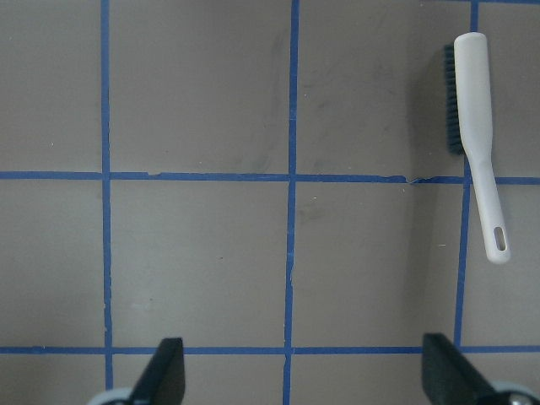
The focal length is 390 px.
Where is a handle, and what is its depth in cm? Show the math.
Position in the image: (494, 229)
Endpoints: (481, 161), (500, 263)
Size in the image = √((500 - 481)² + (263 - 161)²) = 104 px
Real size ≈ 12.3 cm
Depth = focal length × real size / size in the image = 390 × 12.3 / 104 = 46.1 cm
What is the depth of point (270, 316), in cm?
53.9
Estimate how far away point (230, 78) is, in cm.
50.9
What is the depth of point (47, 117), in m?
0.504
